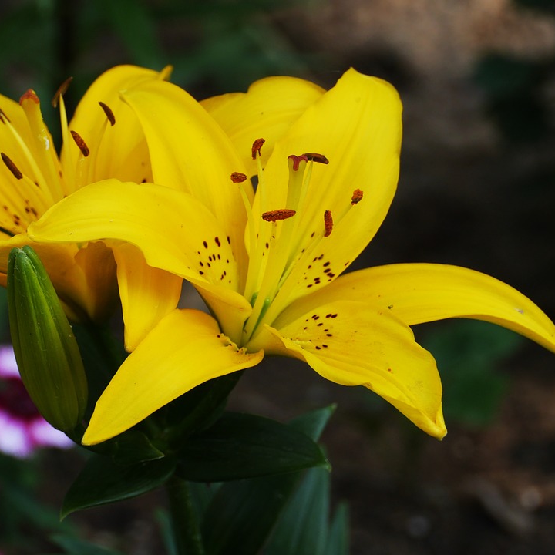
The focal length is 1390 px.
The narrow leaf at (247,450) from the yellow petal at (444,297), distance, in centimetres?
Looks like 8 cm.
Estimate the camera's range to the narrow leaf at (247,450). Measure in centimetres.
About 46 cm.
What is the depth value of the flower cluster at (169,230), in centimetres?
Depth: 44 cm.
From this vantage point, how far off is the bud sheath, in centimetres?
Looks like 43 cm.
Distance of the yellow lily flower at (277,252) from camera < 30 cm?
no
